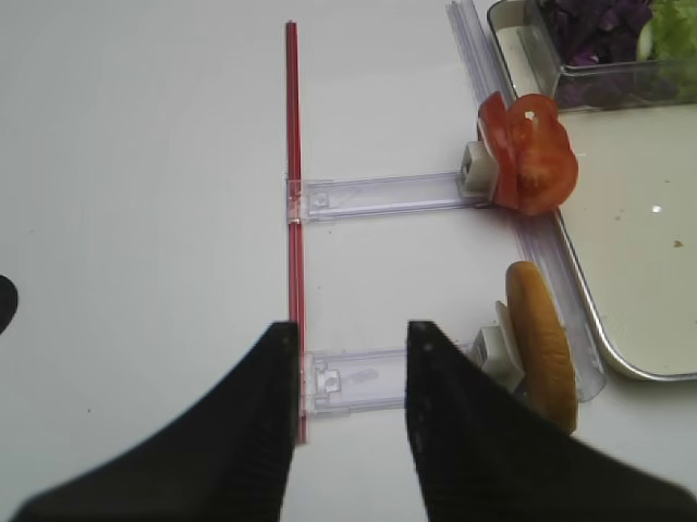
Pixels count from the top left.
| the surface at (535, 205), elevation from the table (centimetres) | 3.0 |
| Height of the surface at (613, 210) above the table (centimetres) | 0.0 |
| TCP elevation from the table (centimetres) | 21.1 |
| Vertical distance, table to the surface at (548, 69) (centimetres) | 2.7 |
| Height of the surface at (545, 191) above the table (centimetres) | 3.8 |
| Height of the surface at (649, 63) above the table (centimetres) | 4.4 |
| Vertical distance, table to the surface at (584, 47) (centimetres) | 2.6 |
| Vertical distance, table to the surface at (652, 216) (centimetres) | 0.0 |
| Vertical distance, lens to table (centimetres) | 32.8 |
